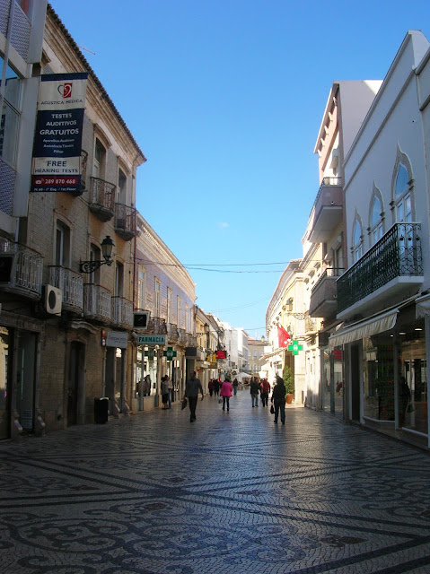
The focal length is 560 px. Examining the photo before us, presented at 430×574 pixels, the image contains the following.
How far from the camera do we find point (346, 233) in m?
18.8

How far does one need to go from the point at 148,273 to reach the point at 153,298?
77.5 inches

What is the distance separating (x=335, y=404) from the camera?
72.6 feet

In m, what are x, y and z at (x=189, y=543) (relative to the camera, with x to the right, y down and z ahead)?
(-0.22, 2.24, 4.93)

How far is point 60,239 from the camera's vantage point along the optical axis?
1581 cm

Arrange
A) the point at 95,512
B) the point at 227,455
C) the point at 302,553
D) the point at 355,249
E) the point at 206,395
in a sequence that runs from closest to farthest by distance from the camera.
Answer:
the point at 302,553 < the point at 95,512 < the point at 227,455 < the point at 355,249 < the point at 206,395

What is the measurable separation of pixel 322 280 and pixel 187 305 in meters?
22.9

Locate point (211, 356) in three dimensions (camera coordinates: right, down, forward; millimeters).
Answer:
(-335, 6500, 52688)

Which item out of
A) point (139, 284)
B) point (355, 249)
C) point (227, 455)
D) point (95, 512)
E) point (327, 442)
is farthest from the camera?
point (139, 284)

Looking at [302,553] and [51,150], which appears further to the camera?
[51,150]

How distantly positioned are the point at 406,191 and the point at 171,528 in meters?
9.32

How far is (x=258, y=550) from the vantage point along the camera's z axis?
4.75 m

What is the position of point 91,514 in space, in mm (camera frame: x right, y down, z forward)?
(-1294, 2377, 5891)

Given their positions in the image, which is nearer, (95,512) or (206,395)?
(95,512)

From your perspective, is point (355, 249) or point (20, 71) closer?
point (20, 71)

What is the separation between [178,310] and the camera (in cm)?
3731

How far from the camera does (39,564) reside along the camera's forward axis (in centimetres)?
432

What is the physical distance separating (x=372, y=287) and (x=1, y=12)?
32.5 ft

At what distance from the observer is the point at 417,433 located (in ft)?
39.0

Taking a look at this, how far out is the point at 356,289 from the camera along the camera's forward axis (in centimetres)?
1532

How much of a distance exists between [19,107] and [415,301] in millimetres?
8832

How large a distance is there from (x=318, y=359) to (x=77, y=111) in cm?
1867

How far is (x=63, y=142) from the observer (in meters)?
11.4
